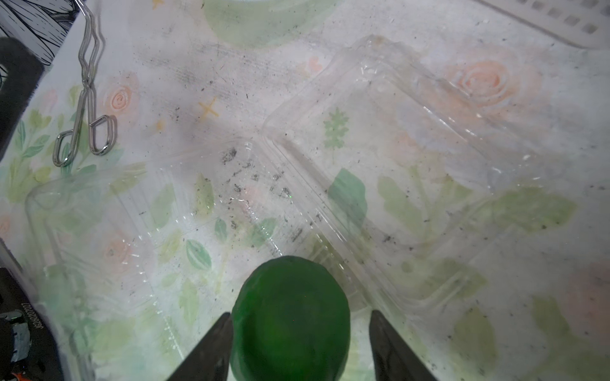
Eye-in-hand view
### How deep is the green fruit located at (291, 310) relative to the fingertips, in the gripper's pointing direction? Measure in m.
Roughly 0.012 m ahead of the tips.

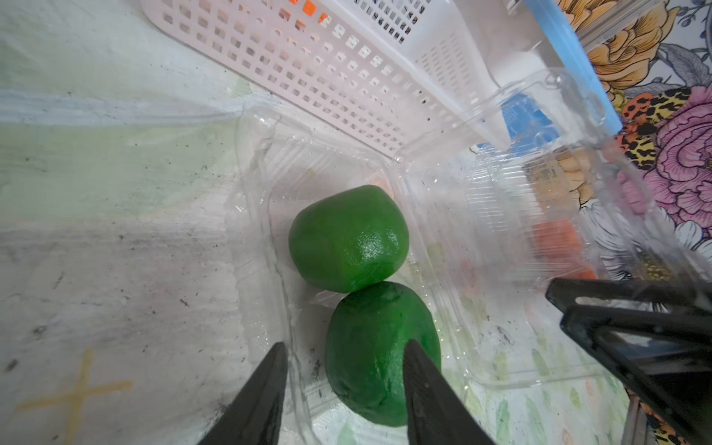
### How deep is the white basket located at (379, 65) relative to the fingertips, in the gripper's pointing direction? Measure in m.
Roughly 0.135 m ahead of the tips.

